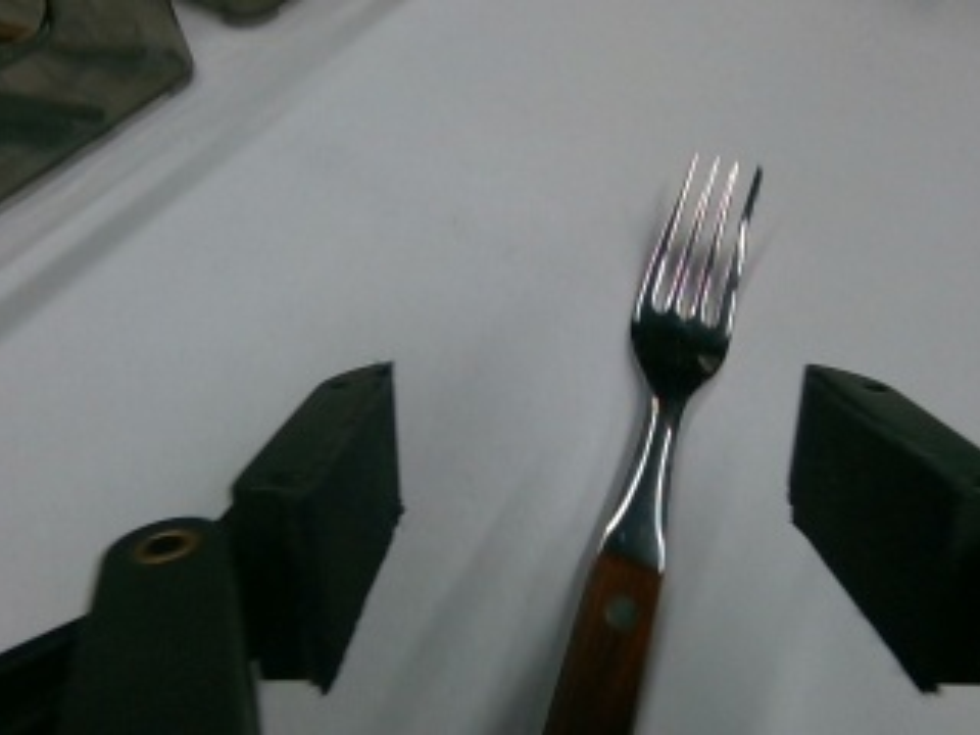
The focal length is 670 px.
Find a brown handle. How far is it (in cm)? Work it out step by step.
Location: (595, 696)
Edge pixels: (570, 642), (644, 660)
Span in the image = sqrt((644 - 570)**2 + (660 - 642)**2) = 76 px
Real span ~ 1.4 cm
Depth = focal length * real span / span in the image = 670 * 1.4 / 76 = 12.3 cm
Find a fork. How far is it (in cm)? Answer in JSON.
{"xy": [681, 323], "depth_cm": 16.1}
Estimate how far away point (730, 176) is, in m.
0.19
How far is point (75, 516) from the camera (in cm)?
12.8
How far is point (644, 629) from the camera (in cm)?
12.2
